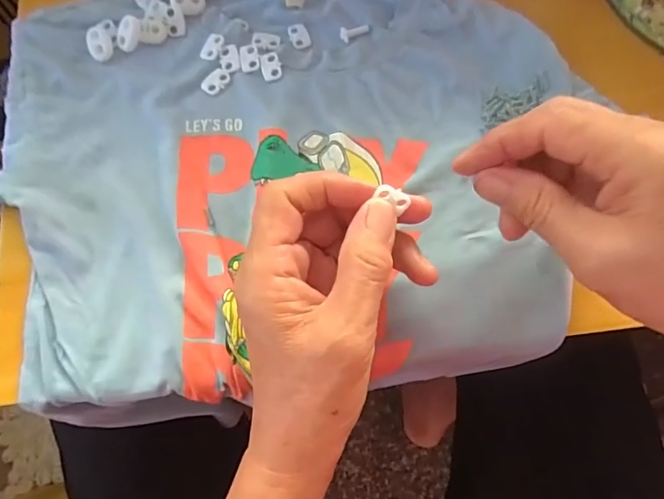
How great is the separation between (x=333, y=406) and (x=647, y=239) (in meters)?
0.138

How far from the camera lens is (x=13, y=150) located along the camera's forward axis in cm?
28.7

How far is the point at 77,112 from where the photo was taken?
0.971 ft

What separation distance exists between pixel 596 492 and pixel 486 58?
0.300 meters

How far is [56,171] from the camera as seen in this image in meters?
0.281

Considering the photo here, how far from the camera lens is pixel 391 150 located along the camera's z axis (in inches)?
11.53

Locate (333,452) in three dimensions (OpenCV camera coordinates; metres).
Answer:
(0.000, 0.089, 0.207)

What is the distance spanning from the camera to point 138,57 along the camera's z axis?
0.311m

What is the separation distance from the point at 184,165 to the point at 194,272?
0.224 ft

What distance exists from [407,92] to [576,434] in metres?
0.265

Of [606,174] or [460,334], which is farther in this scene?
[460,334]

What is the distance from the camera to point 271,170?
283mm

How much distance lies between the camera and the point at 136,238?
27.1cm

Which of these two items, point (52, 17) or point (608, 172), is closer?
point (608, 172)

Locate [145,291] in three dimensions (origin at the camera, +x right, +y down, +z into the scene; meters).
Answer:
(-0.102, 0.023, 0.261)

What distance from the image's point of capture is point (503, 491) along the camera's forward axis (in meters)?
0.356

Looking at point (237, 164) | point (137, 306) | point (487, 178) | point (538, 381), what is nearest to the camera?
point (487, 178)

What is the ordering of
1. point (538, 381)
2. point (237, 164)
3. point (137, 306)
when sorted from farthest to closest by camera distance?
point (538, 381)
point (237, 164)
point (137, 306)

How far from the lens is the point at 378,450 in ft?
2.435

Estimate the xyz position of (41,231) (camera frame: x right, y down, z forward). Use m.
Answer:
(-0.166, -0.010, 0.270)

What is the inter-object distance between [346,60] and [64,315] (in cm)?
22.9

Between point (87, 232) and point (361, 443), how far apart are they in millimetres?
594
